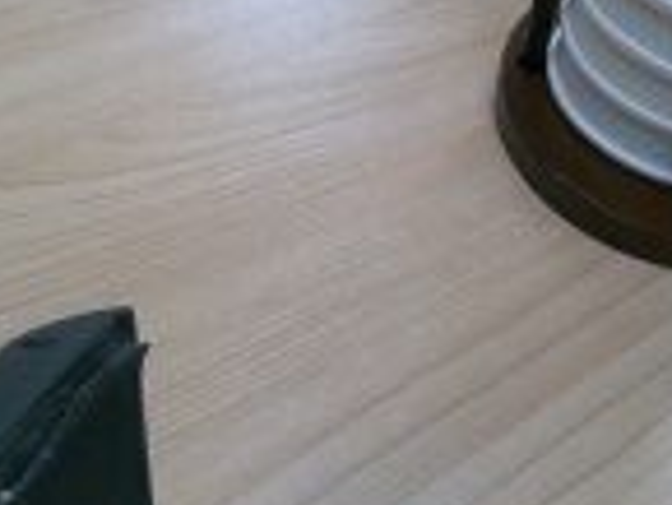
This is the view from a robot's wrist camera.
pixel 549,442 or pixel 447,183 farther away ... Pixel 447,183.
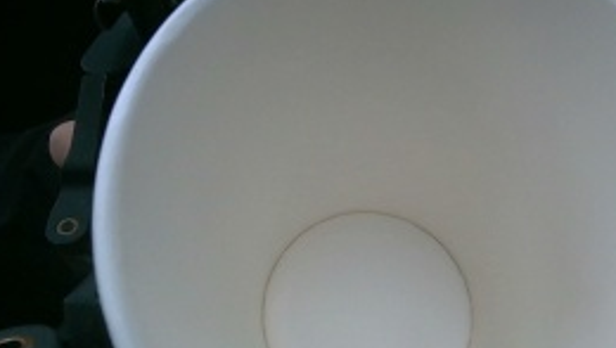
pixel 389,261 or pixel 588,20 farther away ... Pixel 389,261.
